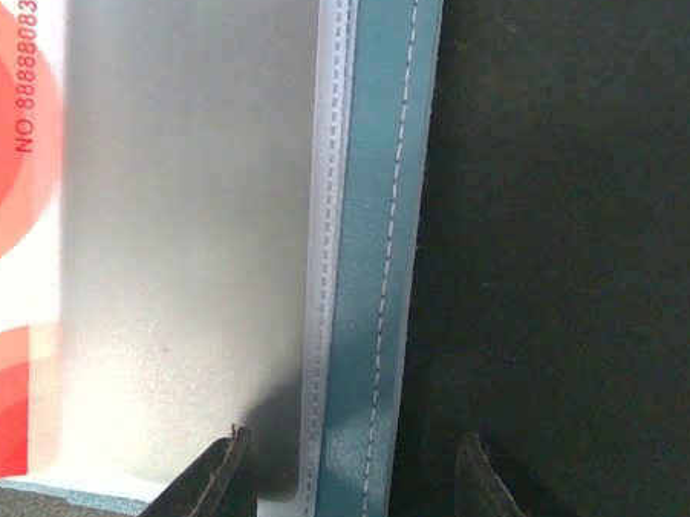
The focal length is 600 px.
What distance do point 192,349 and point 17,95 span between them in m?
0.052

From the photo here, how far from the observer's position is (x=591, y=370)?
0.317 feet

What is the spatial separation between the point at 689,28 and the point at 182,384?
0.328 ft

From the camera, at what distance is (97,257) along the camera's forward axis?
0.102 metres

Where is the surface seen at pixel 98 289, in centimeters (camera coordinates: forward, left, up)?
(10.3, 4.2, -0.5)

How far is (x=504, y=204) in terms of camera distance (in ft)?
0.321

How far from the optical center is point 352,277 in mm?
96

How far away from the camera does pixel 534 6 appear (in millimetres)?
97

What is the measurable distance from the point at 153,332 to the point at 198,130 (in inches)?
1.37

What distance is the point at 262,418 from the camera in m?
0.099

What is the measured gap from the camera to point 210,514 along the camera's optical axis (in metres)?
0.068

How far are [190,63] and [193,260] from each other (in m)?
0.032

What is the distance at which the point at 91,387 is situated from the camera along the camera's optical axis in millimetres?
104

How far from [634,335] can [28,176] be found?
103 mm

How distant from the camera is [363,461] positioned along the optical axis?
9.7cm

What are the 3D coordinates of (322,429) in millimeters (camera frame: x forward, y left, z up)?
(98, 4, -28)

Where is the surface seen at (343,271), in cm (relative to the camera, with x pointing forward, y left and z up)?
(9.6, 0.0, -0.2)

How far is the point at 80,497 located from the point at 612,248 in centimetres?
10.3
